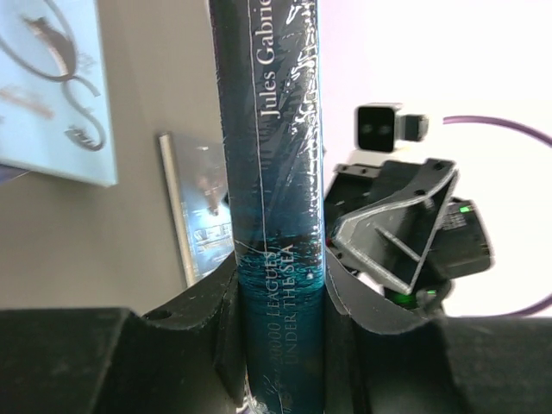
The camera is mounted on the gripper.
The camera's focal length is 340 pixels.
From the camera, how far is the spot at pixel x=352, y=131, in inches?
roughly 28.2 in

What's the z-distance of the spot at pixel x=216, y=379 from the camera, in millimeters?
roughly 71 mm

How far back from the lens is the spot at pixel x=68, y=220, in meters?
roughly 0.304 m

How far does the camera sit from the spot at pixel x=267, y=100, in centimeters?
roughly 7.5 cm

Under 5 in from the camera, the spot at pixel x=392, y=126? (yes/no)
no

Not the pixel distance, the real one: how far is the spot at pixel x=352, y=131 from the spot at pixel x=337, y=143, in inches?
roughly 1.6 in

